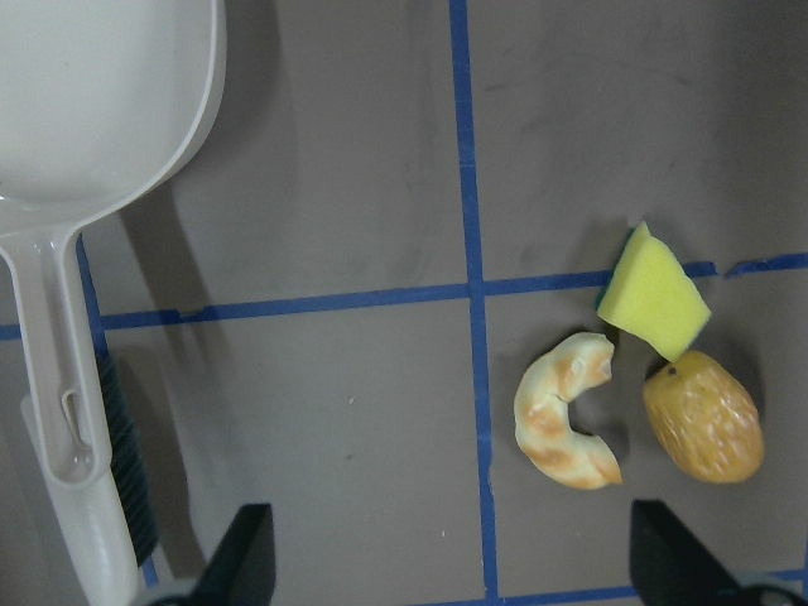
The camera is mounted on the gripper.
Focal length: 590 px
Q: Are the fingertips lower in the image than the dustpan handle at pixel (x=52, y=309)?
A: yes
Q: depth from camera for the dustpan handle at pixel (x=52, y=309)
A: 29.6 cm
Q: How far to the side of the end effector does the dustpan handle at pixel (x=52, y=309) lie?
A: 19.3 cm to the left
